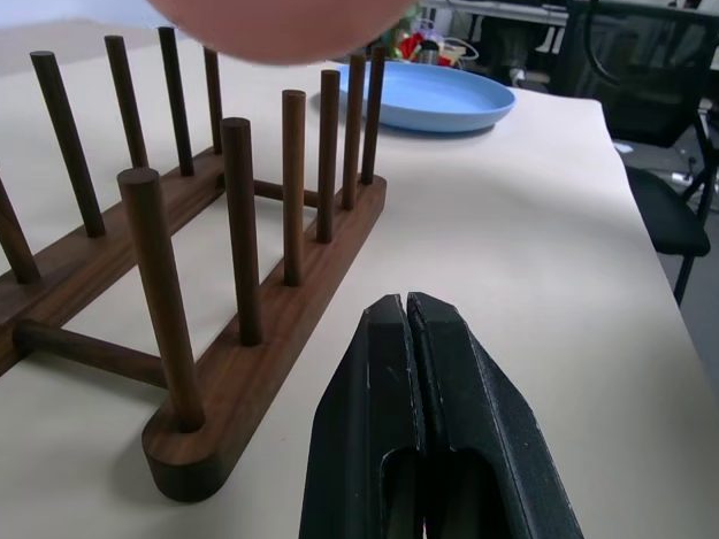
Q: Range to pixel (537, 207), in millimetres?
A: 327 millimetres
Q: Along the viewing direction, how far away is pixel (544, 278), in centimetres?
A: 25.4 centimetres
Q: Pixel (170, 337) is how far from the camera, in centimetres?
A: 11.7 centimetres
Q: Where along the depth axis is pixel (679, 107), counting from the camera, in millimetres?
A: 1235 millimetres
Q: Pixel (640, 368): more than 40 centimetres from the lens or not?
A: No
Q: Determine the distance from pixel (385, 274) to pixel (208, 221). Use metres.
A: 0.112 metres
